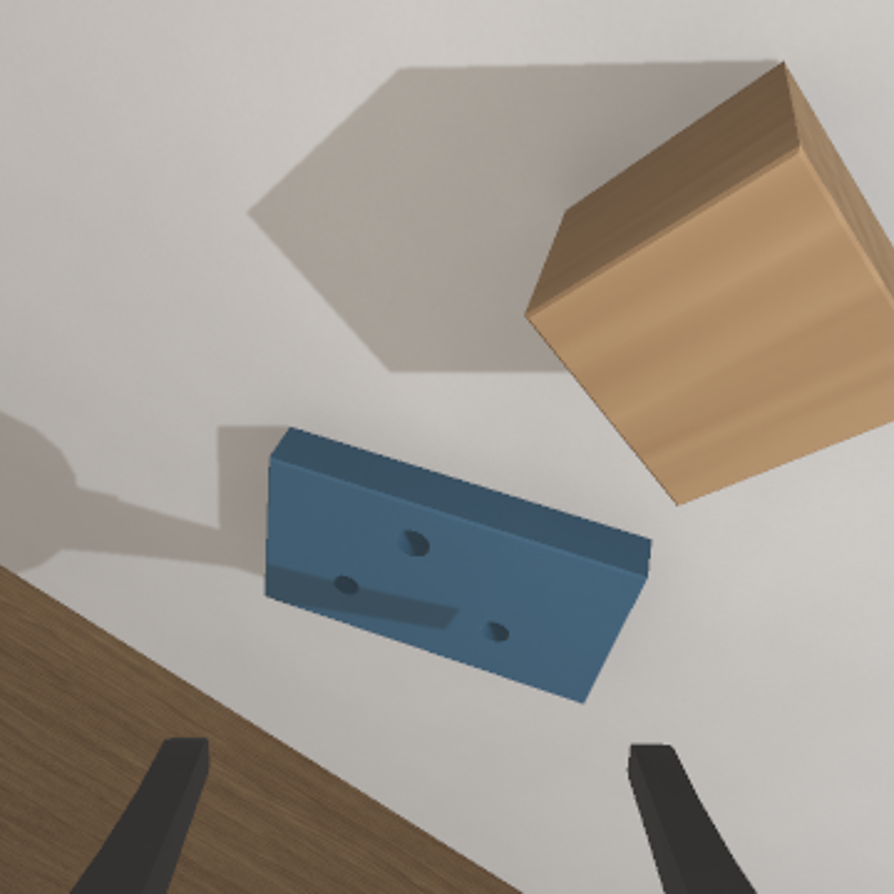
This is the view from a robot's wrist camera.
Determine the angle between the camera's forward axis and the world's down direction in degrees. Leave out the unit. 41
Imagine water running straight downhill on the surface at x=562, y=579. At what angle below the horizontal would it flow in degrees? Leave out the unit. 0
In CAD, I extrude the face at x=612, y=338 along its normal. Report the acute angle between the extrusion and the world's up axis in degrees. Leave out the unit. 0
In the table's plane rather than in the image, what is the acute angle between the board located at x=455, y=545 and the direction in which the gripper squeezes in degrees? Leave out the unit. 8
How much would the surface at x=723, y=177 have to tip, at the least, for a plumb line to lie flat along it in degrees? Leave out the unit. 1
